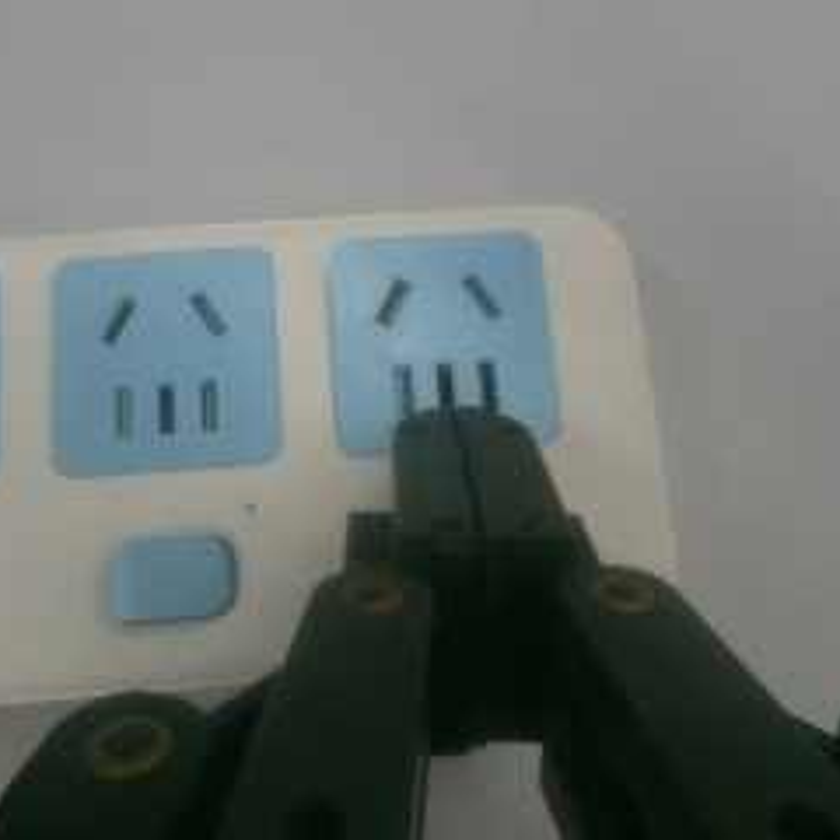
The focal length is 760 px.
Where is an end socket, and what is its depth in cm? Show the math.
Location: (442, 330)
Endpoints: (329, 349), (552, 333)
Size in the image = √((552 − 329)² + (349 − 333)²) = 224 px
Physical size ≈ 3.5 cm
Depth = focal length × physical size ÷ size in the image = 760 × 3.5 ÷ 224 = 11.9 cm
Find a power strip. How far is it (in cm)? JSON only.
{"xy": [173, 645], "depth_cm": 10.8}
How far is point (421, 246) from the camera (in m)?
0.12
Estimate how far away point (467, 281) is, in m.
0.12
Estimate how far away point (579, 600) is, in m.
0.07
